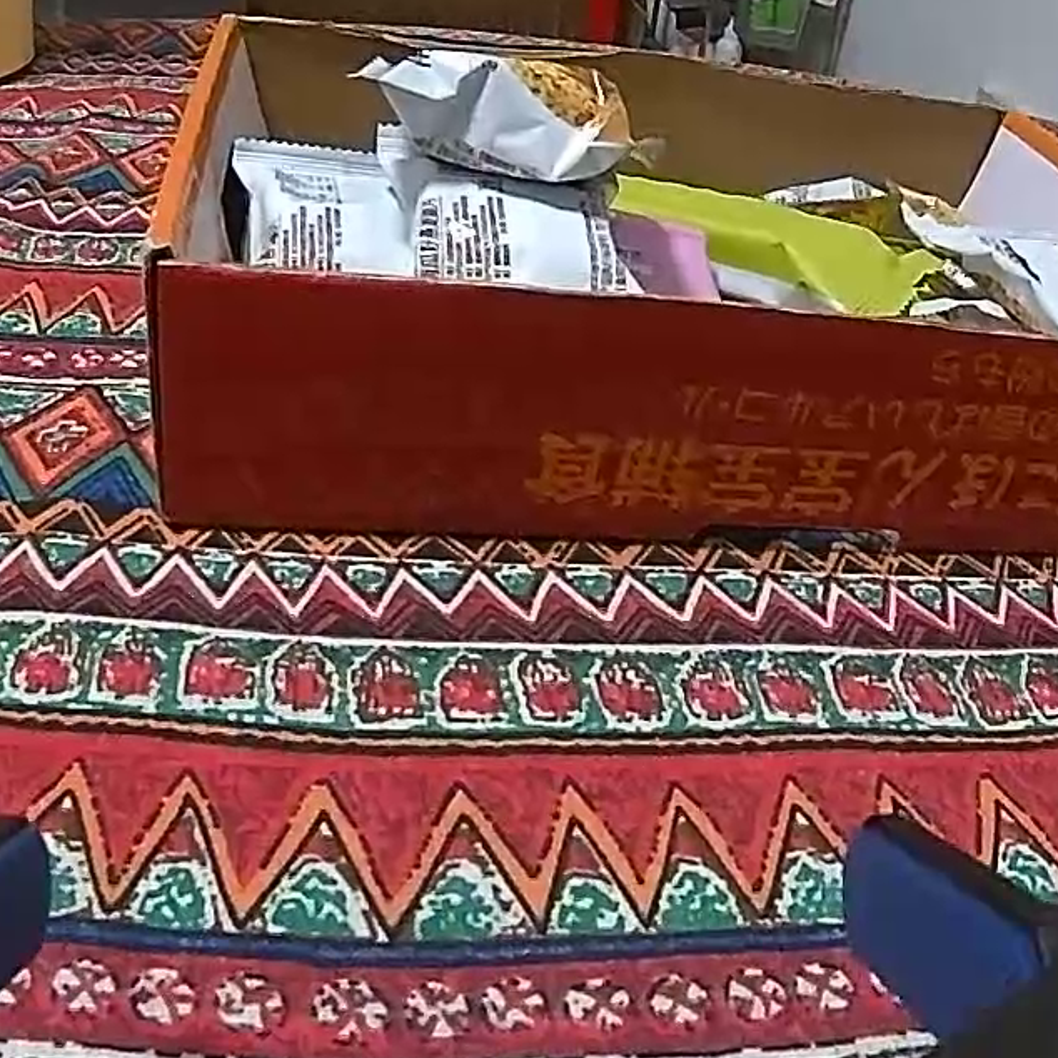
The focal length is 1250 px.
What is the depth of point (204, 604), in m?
0.270
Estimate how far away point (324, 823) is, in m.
0.225
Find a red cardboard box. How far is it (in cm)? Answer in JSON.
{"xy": [316, 403], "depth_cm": 27.3}
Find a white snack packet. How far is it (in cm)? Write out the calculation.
Location: (464, 109)
Opposite edges: (485, 170), (505, 58)
Size in the image = √((505 - 485)² + (170 - 58)²) = 114 px
Physical size ≈ 2.7 cm
Depth = focal length × physical size / size in the image = 1250 × 2.7 / 114 = 29.6 cm
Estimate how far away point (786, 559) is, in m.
0.309
